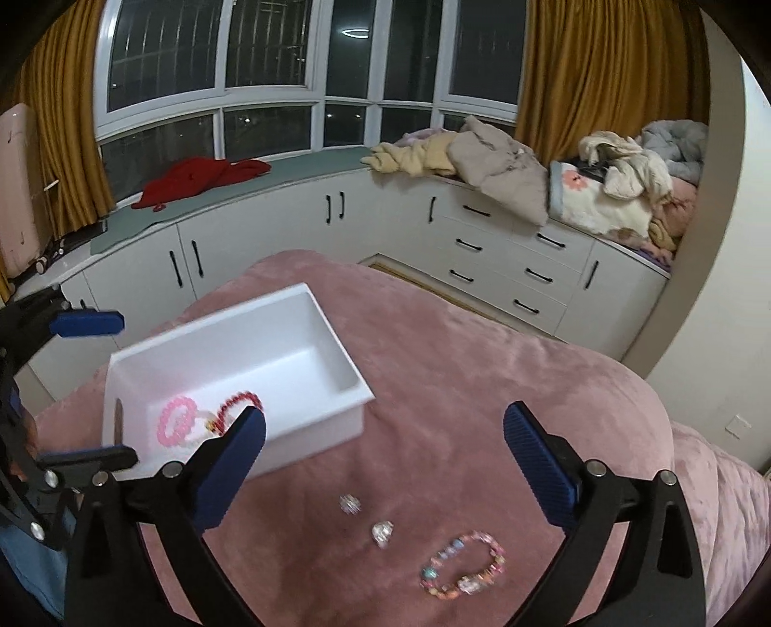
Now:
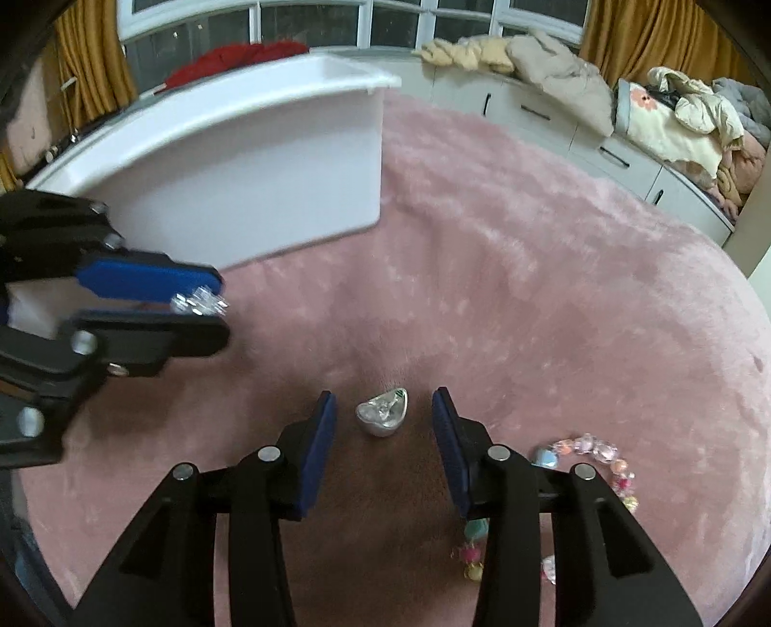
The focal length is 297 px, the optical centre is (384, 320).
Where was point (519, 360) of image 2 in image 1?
[443, 500]
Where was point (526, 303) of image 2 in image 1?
[447, 471]
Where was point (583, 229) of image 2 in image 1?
[489, 407]
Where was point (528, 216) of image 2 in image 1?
[451, 409]
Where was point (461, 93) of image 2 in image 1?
[408, 197]
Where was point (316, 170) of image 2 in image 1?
[332, 426]
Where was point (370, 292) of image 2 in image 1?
[367, 476]
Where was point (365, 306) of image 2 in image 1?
[366, 484]
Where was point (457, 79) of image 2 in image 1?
[404, 183]
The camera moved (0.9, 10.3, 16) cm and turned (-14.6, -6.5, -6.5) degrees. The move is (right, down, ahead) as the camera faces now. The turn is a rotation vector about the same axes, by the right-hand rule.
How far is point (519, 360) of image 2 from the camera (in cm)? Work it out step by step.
Same point in image 1: (443, 500)
Lens distortion: too large to triangulate
Estimated depth ≈ 13.4 cm
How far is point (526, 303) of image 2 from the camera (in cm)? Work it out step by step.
Same point in image 1: (447, 471)
Lens distortion: too large to triangulate
Estimated depth ≈ 14.8 cm
